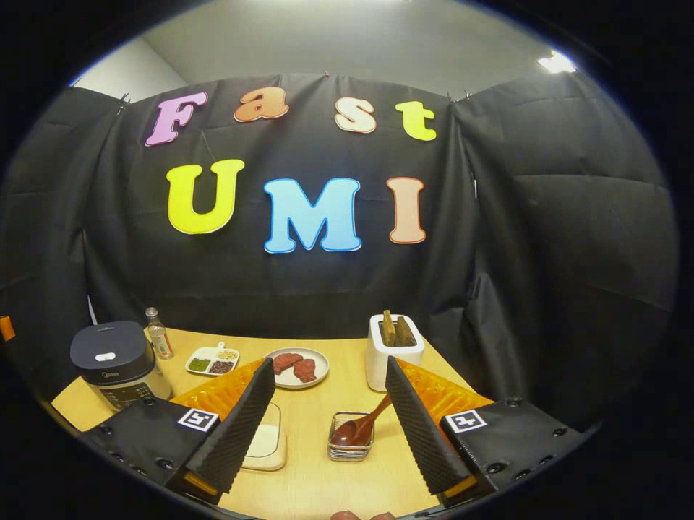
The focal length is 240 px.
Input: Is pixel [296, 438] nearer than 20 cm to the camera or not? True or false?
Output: false
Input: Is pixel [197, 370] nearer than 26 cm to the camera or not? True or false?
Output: false
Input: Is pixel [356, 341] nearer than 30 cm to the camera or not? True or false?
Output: false
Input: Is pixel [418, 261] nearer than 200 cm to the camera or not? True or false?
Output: true
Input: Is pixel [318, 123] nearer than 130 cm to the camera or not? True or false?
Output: true
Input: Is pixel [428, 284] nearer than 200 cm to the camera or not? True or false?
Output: true
